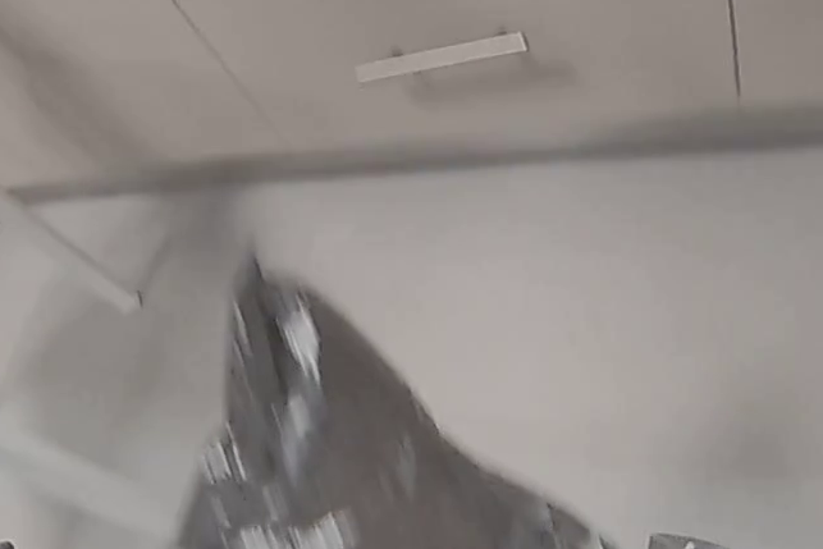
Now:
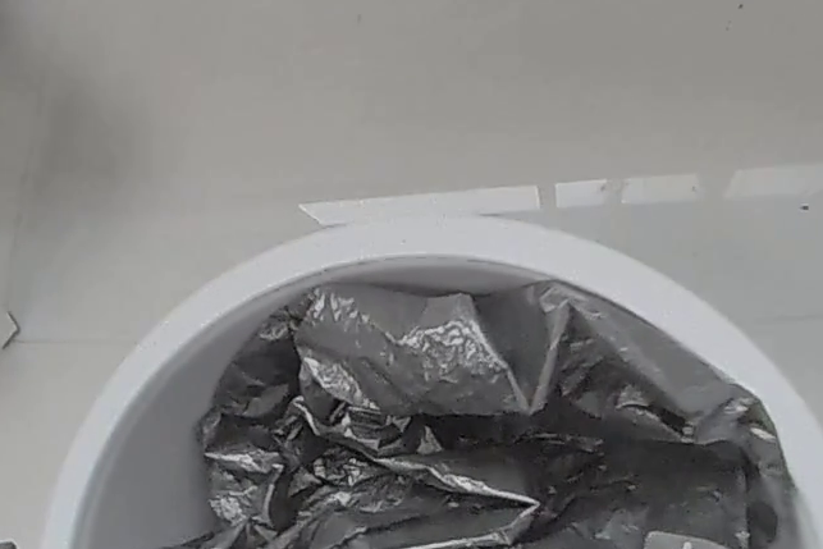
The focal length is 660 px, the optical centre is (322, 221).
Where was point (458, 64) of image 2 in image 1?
[653, 402]
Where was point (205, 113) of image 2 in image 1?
[425, 397]
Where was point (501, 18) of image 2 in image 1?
[695, 365]
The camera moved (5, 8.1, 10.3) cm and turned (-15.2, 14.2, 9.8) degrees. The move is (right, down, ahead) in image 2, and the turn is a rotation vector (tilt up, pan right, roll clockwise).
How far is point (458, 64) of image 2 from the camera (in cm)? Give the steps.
Same point in image 1: (653, 402)
Lens distortion: too large to triangulate
Depth ≈ 45.6 cm
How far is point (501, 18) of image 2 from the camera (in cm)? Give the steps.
Same point in image 1: (695, 365)
Lens distortion: too large to triangulate
Depth ≈ 45.5 cm
